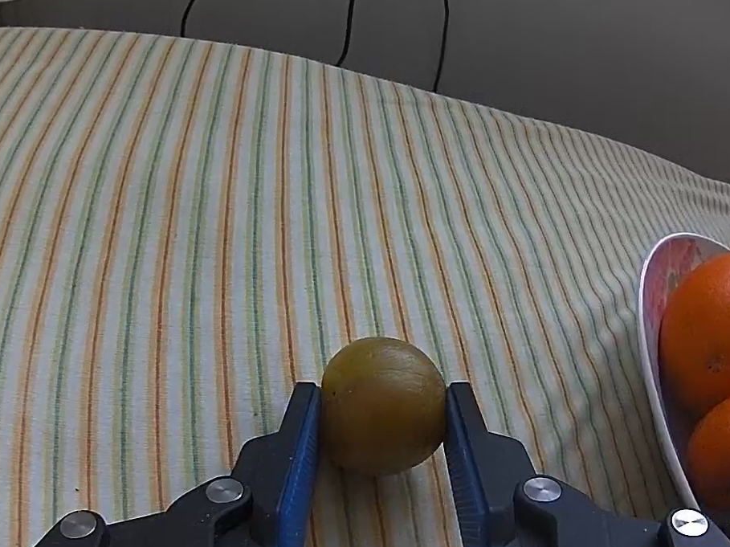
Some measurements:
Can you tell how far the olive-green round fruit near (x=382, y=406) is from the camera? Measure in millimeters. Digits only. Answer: 108
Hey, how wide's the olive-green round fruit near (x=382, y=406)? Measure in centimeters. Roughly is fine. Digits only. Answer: 3
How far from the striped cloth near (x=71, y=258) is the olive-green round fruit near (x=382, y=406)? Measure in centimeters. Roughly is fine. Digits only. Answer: 10
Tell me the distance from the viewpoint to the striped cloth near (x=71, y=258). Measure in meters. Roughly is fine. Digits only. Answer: 0.13
